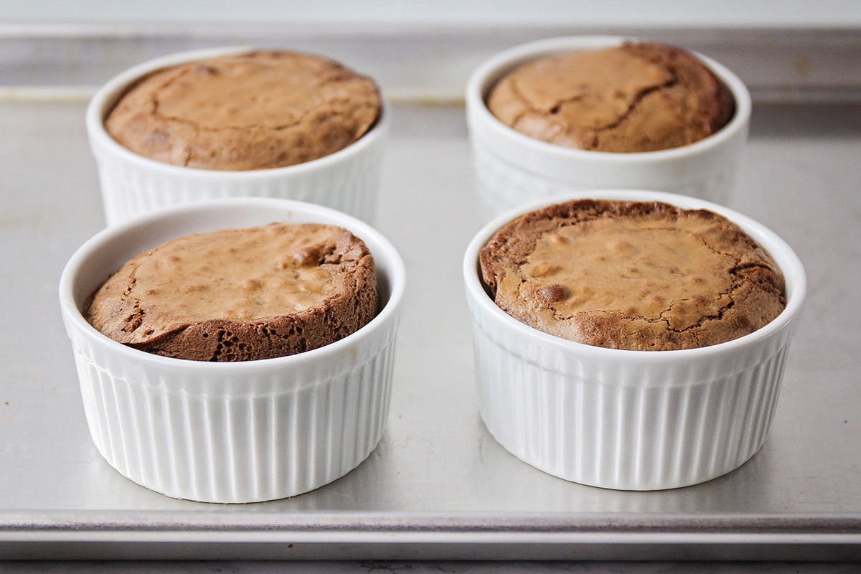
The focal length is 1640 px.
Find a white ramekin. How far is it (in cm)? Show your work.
Position in the image: (232, 400)
Edge pixels: (72, 348), (387, 407)
Span in pixels = sqrt((387 - 72)^2 + (407 - 348)^2) = 320 px
True span: about 8.3 cm
Distance = focal length * true span / span in pixels = 1640 * 8.3 / 320 = 42.5 cm
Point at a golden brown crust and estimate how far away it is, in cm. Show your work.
Position in the image: (631, 275)
Edge pixels: (481, 262), (783, 288)
Span in pixels = sqrt((783 - 481)^2 + (288 - 262)^2) = 303 px
True span: about 8.3 cm
Distance = focal length * true span / span in pixels = 1640 * 8.3 / 303 = 44.9 cm
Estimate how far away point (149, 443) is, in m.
0.424
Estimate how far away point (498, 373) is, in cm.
44.2
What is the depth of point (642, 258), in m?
0.453
